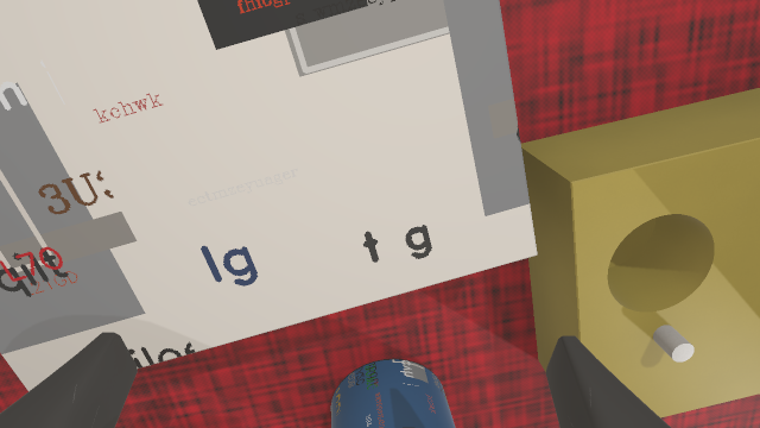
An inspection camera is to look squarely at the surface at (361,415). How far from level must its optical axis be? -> 0°
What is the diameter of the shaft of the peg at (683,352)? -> 1.0 cm
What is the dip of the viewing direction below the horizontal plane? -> 67°
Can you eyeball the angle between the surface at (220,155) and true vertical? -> 90°
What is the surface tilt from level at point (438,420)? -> 90°
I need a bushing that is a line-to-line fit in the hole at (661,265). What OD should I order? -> 4.5 cm
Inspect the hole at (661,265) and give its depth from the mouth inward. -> 3.9 cm
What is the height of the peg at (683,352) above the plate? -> 1.3 cm
